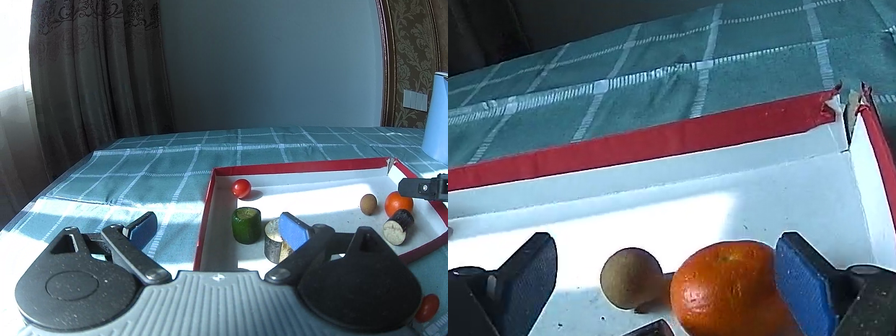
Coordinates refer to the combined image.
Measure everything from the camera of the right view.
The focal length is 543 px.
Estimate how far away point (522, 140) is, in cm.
41.0
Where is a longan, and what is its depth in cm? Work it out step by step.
Position in the image: (631, 277)
Opposite edges: (602, 291), (660, 267)
Apparent size = sqrt((660 - 602)^2 + (291 - 267)^2) = 63 px
Physical size ≈ 2.6 cm
Distance = focal length * physical size / apparent size = 543 * 2.6 / 63 = 22.4 cm
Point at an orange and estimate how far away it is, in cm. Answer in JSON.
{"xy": [730, 294], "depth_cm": 17.5}
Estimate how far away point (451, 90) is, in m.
0.60
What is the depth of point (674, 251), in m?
0.25
